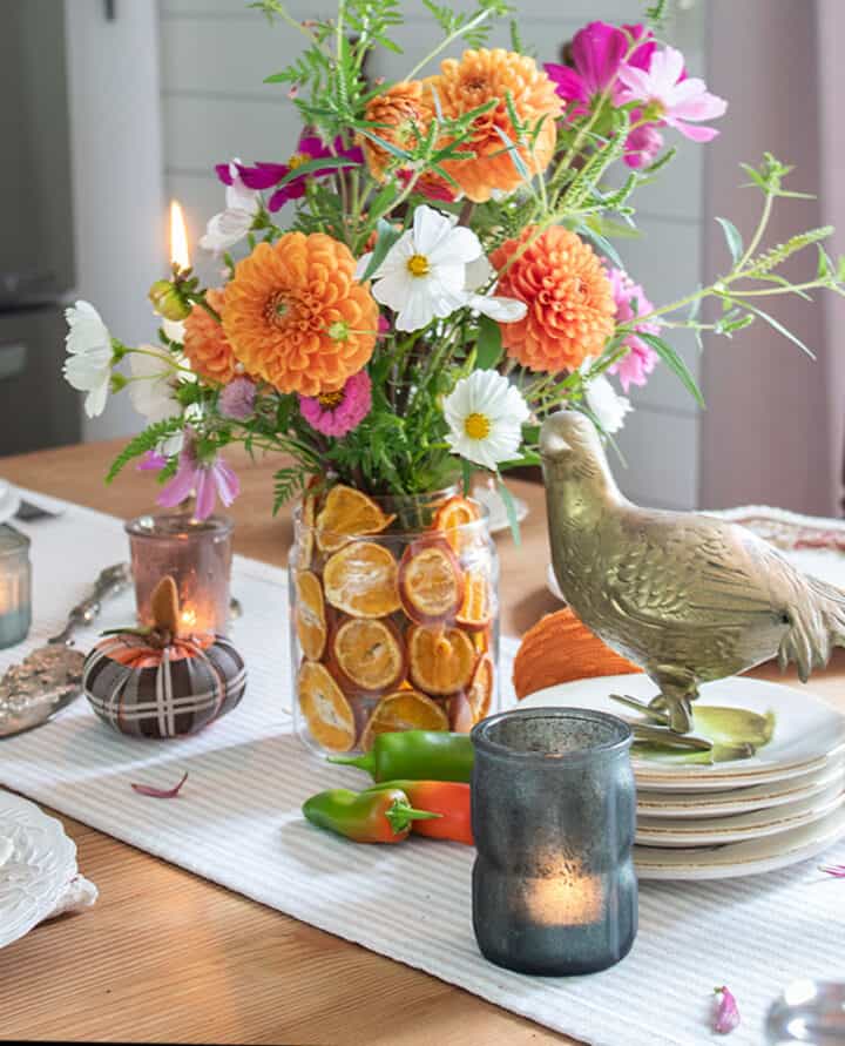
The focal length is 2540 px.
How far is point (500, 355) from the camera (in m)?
1.50
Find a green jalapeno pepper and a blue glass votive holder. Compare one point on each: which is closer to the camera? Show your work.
Green jalapeno pepper: at (416, 756), depth ≈ 150.0 cm
Blue glass votive holder: at (554, 839), depth ≈ 129.9 cm
Compare the depths: 129.9 < 150.0
Closer: blue glass votive holder
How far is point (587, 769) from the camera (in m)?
1.29
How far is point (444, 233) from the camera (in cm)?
143.4
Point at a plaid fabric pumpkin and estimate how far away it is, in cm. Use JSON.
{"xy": [162, 683], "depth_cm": 159.3}
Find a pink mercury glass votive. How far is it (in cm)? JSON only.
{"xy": [184, 566], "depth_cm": 174.8}
